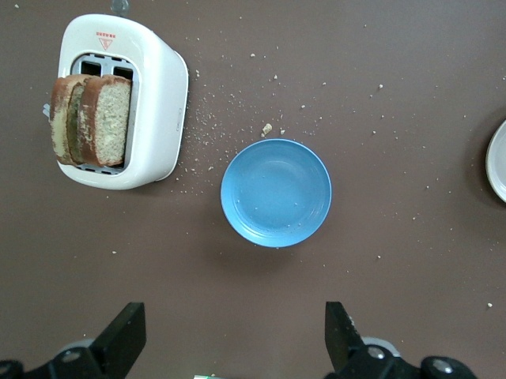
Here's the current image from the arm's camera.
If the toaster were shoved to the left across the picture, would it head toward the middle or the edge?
the edge
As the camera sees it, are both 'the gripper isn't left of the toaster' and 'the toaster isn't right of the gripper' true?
yes
